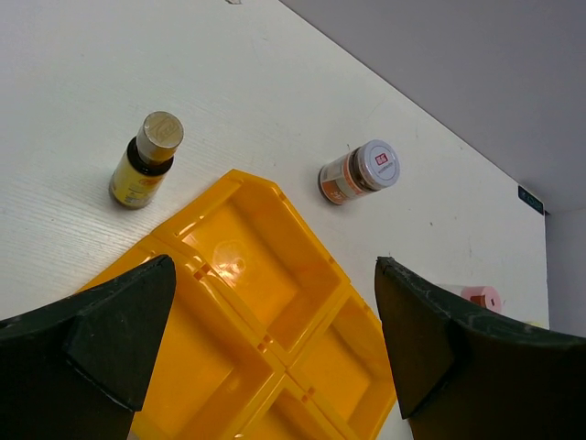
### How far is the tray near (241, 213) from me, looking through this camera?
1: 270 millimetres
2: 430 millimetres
2

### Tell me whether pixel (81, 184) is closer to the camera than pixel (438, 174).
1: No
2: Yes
2

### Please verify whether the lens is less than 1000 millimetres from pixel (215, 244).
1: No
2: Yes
2

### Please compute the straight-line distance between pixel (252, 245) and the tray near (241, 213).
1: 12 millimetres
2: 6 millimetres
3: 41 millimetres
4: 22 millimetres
3

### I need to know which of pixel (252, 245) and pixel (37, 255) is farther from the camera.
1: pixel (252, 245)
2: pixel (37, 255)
1

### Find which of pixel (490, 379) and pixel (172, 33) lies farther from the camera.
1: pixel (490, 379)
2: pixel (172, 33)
2

